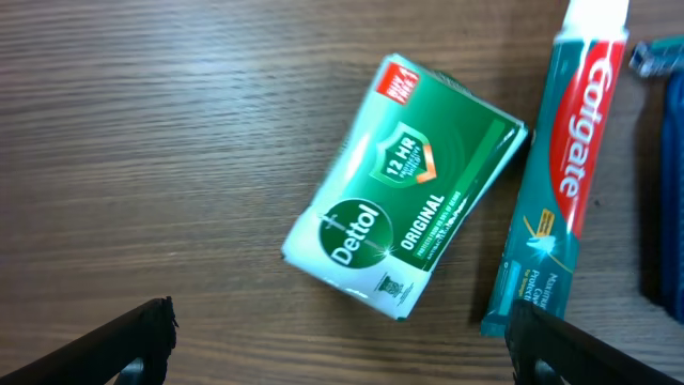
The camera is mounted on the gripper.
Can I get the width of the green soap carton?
2 in
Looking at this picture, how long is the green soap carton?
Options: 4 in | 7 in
4 in
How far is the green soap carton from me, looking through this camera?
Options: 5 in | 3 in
5 in
